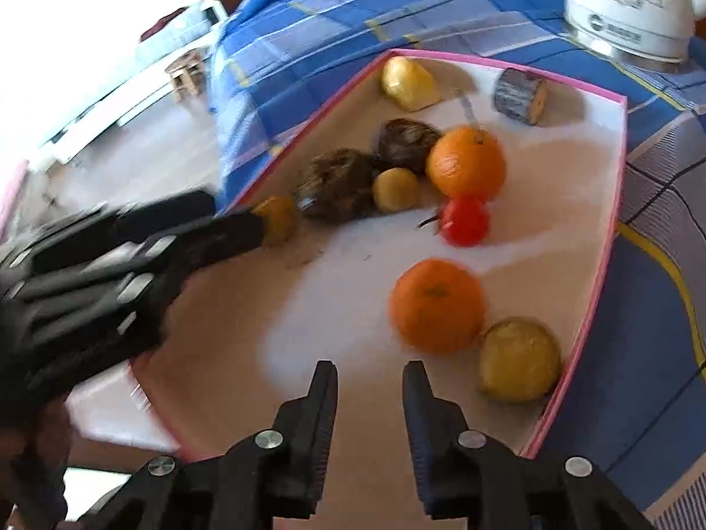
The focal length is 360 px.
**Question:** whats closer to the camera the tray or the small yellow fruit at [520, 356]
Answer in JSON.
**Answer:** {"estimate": "small yellow fruit"}

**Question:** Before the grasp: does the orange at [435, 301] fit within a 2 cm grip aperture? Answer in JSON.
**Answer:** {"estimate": false}

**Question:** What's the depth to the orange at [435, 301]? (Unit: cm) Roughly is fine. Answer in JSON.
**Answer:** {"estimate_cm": 13}

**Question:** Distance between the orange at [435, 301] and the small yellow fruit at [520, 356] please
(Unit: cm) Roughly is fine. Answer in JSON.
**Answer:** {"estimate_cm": 4}

